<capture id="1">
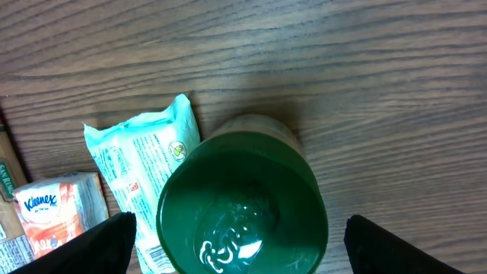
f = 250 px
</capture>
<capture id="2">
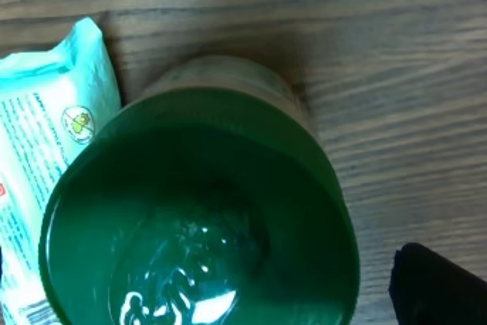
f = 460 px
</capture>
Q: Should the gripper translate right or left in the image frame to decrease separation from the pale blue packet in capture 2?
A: left
